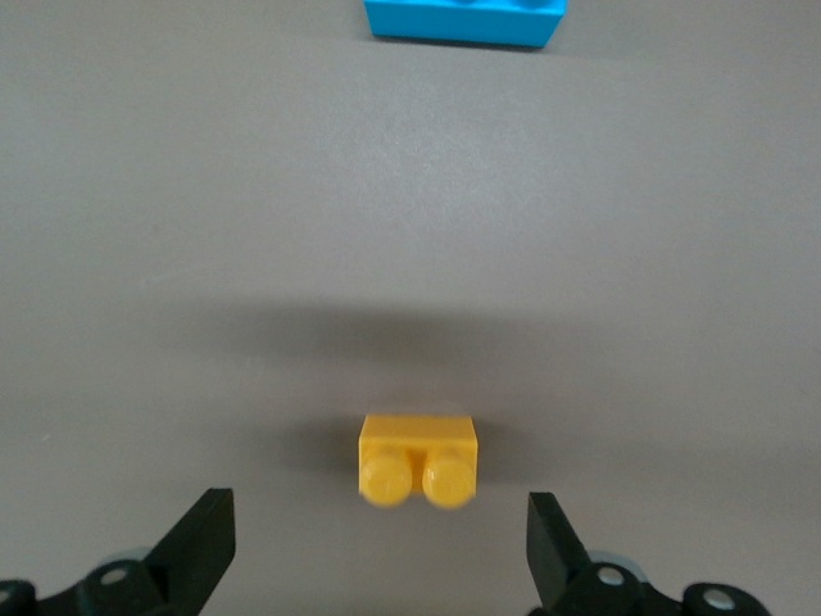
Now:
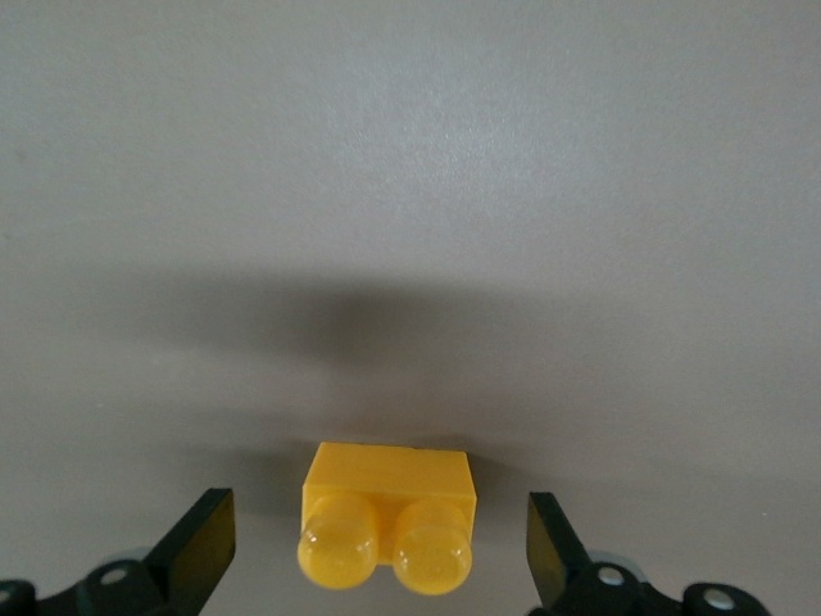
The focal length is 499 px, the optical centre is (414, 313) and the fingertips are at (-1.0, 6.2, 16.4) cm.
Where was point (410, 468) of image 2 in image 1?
[432, 429]
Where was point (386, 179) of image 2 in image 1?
[402, 226]
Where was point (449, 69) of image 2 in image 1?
[443, 150]
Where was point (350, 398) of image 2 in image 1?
[388, 385]
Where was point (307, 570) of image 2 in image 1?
[365, 491]
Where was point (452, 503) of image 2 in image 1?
[461, 449]
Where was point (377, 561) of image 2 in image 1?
[412, 490]
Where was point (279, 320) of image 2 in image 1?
[334, 333]
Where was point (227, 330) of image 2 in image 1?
[297, 342]
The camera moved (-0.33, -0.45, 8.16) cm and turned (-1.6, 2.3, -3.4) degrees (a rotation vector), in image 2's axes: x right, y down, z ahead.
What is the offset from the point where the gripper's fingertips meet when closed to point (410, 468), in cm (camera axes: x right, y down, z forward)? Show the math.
Same point in image 1: (432, 429)
Lens distortion: small
Without the rotation = (432, 429) rotated by (1.6, -2.3, 3.4) degrees = (405, 415)
Parallax in y = 415 − 468 = -53 px
Pixels from centre = 415 − 313 = 102 px
Depth = (focal length × move down − pixels from centre × move ahead) ÷ parallax = (499 × (-0.45) − 102 × 8.16) ÷ (-53) = (-224.55 − 832.32) ÷ (-53) = -1056.87 ÷ (-53) = 19.9 cm
Right of the camera = (x − centre x) × depth ÷ focal length = (410 − 414) × 19.9 ÷ 499 = -0.2 cm
Down from the camera = (y − centre y) × depth ÷ focal length = (468 − 313) × 19.9 ÷ 499 = 6.2 cm
From the fingertips = (right, down, depth) − fingertips = (-0.2, 6.2, 19.9) − (-1.0, 6.2, 16.4) = (0.8, 0.0, 3.5) cm
Between the fingers? no
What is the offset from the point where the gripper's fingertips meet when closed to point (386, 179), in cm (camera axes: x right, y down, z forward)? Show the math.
Same point in image 1: (402, 226)
Lens distortion: small
Without the rotation = (402, 226) rotated by (1.6, -2.3, 3.4) degrees = (387, 210)
Parallax in y = 210 − 179 = 31 px
Pixels from centre = 210 − 313 = -103 px
Depth = (focal length × move down − pixels from centre × move ahead) ÷ parallax = (499 × (-0.45) − (-103) × 8.16) ÷ 31 = (-224.55 − (-840.48)) ÷ 31 = 615.93 ÷ 31 = 19.9 cm
Right of the camera = (x − centre x) × depth ÷ focal length = (386 − 414) × 19.9 ÷ 499 = -1.1 cm
Down from the camera = (y − centre y) × depth ÷ focal length = (179 − 313) × 19.9 ÷ 499 = -5.3 cm
From the fingertips = (right, down, depth) − fingertips = (-1.1, -5.3, 19.9) − (-1.0, 6.2, 16.4) = (-0.1, -11.5, 3.5) cm
Between the fingers? no
